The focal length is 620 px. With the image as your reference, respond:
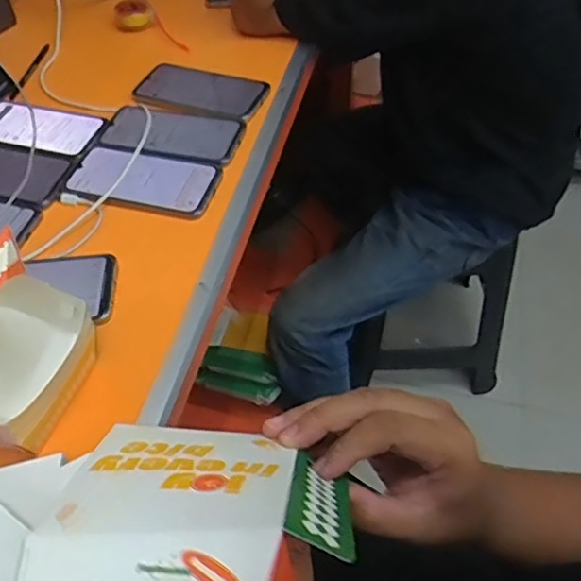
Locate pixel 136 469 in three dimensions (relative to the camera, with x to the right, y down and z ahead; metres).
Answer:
(-0.077, 0.088, 0.310)

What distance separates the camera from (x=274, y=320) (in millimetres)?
1037

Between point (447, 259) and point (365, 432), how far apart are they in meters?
0.756

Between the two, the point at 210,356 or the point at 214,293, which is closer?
the point at 214,293

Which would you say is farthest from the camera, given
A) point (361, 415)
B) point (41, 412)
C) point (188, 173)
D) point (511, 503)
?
point (188, 173)

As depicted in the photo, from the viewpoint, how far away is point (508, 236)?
3.533ft

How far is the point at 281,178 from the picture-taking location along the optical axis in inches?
57.97

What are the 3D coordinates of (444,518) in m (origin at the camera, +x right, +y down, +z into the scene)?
(0.085, 0.125, 0.359)

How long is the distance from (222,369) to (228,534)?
0.919 m

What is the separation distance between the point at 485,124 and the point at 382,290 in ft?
1.004

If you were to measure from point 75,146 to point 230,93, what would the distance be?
20.4cm

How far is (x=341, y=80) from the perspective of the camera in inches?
46.53

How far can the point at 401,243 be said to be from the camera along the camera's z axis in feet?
3.413

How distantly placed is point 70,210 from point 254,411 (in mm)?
699

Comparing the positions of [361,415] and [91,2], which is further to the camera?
[91,2]

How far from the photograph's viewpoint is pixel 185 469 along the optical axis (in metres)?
0.309

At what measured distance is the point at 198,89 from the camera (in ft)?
2.534

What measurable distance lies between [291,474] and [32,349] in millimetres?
296

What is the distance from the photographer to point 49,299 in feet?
1.631

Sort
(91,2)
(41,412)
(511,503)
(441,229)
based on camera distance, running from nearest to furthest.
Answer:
(511,503)
(41,412)
(91,2)
(441,229)

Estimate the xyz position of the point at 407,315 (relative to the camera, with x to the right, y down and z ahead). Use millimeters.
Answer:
(322, 66, 1744)

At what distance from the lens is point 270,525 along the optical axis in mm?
257

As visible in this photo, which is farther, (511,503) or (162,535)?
(511,503)
